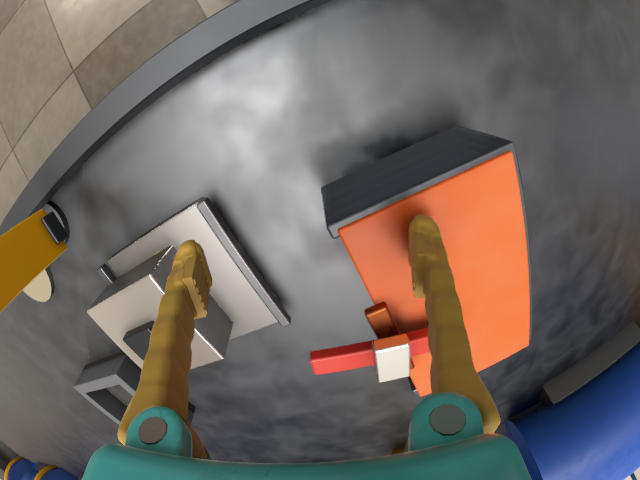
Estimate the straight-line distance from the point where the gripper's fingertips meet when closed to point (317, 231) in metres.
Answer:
0.091

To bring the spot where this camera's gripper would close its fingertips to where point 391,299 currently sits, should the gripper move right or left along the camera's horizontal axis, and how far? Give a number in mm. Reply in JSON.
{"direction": "right", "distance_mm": 56}

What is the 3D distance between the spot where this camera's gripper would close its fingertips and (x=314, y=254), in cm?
10.0

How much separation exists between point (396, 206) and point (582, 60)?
277 mm

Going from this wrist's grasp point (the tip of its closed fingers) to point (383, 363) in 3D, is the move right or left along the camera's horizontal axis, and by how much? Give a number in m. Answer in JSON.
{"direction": "right", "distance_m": 0.049}

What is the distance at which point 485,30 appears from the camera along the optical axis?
0.616ft

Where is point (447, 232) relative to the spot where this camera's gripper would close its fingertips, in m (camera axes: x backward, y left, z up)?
(-0.002, -0.087, 0.012)

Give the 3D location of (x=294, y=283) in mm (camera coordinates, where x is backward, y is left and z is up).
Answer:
(-289, 24, -41)

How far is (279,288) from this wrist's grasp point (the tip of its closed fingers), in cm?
12.6

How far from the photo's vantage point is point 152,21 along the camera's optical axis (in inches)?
32.16

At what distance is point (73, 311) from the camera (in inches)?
11.88

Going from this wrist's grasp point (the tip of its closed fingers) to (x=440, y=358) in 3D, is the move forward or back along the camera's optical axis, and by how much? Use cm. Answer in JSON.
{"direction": "back", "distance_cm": 9.3}

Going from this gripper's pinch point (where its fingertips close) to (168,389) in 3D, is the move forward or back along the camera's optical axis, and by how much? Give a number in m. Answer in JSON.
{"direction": "back", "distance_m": 0.094}

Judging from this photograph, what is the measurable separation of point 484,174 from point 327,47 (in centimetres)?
14.4

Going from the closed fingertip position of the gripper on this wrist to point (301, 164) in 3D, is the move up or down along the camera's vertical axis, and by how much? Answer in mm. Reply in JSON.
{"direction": "up", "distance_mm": 67}

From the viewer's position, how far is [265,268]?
28.1 centimetres

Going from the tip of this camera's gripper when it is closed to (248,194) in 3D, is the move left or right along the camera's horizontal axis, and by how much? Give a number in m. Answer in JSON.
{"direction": "left", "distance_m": 0.051}

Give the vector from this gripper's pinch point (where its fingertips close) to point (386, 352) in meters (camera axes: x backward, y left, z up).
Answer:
(-0.004, -0.050, -0.064)

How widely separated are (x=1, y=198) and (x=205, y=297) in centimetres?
198.6

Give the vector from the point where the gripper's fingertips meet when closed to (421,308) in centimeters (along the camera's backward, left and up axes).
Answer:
(-2.8, -8.0, -4.1)
